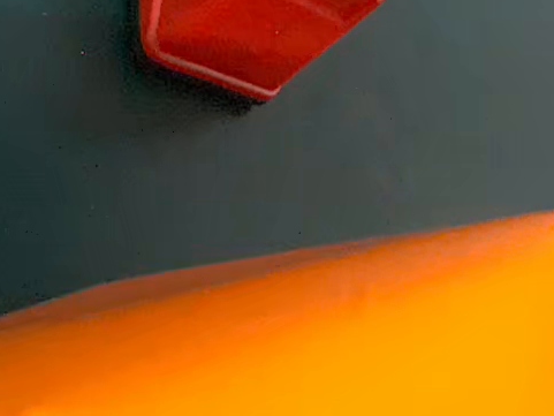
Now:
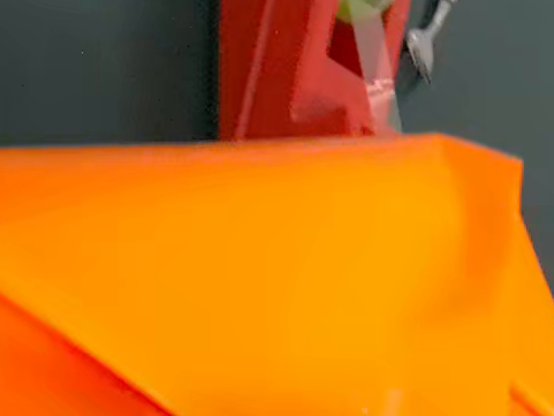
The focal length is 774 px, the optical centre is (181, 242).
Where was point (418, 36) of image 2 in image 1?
out of view
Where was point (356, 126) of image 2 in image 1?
out of view
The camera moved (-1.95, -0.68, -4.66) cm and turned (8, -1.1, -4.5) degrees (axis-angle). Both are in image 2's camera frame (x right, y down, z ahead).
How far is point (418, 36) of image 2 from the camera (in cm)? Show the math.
Match in image 1: out of view, so can't triangulate
Depth ≈ 46.5 cm
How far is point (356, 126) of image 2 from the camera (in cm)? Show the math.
Match in image 1: out of view, so can't triangulate
Depth ≈ 27.6 cm
